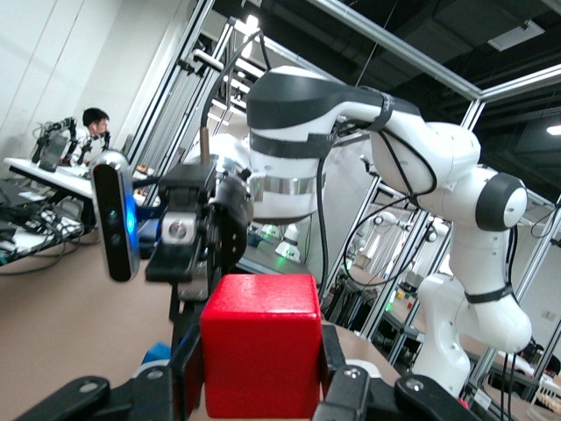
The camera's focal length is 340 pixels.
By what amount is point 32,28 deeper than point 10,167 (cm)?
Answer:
104
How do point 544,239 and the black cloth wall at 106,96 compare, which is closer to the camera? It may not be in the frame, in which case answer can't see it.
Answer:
can't see it
